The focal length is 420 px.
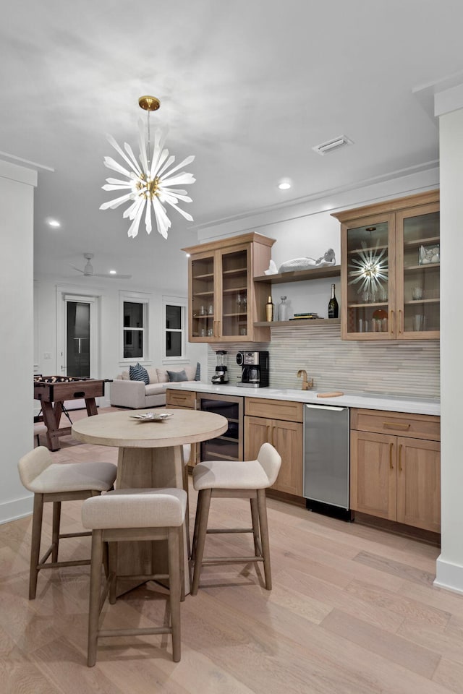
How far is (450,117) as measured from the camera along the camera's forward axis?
2311mm

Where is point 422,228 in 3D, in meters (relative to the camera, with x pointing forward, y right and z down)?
(2.99, 1.37, -0.86)

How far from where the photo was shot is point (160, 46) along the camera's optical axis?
192 cm

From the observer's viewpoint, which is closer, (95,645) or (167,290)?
(95,645)

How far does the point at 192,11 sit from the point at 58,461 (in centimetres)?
452

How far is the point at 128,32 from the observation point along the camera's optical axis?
6.01 ft

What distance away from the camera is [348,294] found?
334 cm

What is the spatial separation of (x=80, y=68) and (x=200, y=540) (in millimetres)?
2489

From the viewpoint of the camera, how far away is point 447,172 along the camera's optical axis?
2332 millimetres

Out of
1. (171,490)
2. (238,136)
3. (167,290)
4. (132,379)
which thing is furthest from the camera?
(167,290)

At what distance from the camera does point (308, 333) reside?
3.97m

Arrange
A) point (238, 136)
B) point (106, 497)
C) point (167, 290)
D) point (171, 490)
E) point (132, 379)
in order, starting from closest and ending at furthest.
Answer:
point (106, 497)
point (171, 490)
point (238, 136)
point (132, 379)
point (167, 290)

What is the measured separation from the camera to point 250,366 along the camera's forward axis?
13.8ft

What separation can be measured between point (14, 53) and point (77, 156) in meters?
1.08

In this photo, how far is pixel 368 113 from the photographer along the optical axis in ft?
8.25

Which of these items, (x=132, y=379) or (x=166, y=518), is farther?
(x=132, y=379)

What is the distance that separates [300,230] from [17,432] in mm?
3057

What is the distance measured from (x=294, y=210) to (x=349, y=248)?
967 mm

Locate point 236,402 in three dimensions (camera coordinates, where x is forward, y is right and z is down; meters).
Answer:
(3.80, 0.05, 0.51)

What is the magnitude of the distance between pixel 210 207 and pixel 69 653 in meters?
3.64

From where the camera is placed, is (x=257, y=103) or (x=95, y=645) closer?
(x=95, y=645)

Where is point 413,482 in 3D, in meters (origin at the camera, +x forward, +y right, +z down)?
(2.78, 1.21, 0.91)

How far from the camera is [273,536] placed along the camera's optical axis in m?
2.92
